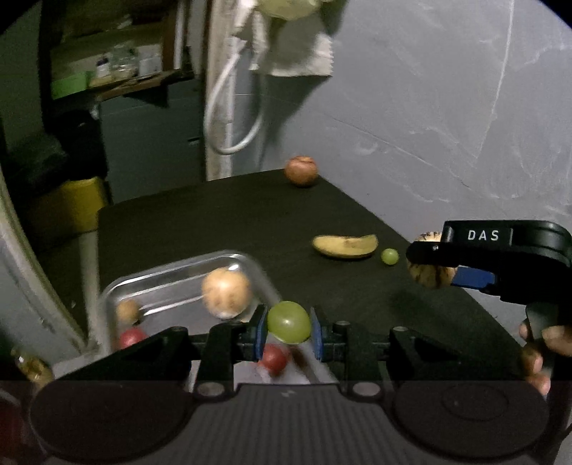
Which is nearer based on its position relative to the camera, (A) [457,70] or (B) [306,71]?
(A) [457,70]

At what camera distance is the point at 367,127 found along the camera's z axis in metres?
0.453

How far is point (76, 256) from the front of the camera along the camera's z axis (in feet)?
4.054

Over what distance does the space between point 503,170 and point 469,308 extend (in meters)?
0.215

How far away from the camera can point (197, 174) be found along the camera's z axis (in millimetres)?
1180

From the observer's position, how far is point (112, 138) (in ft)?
2.683

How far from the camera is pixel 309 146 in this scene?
24.12 inches

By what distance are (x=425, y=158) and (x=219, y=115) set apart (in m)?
0.593

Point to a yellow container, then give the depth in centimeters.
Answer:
(74,204), 122.2 centimeters

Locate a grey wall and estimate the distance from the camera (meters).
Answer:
(429,107), 0.333 meters

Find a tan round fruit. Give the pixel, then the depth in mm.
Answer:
[225,293], 262 mm

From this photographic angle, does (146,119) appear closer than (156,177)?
Yes

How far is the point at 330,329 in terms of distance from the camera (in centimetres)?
11.0

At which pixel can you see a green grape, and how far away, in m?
(286, 320), 0.136 m

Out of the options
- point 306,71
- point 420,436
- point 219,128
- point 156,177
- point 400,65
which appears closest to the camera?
point 420,436

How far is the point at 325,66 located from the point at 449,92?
0.280 meters

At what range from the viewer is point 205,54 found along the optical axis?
0.610 metres

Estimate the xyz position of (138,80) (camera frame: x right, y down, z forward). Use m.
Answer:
(-0.681, -0.757, 0.879)

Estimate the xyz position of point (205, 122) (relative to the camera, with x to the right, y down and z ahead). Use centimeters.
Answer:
(-19.6, -29.6, 55.8)

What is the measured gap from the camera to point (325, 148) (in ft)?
1.860

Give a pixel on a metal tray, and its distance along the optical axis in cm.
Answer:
(167,271), 30.8 cm

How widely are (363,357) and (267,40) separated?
1.925 ft

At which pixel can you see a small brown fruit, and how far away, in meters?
(127,311), 0.244 meters
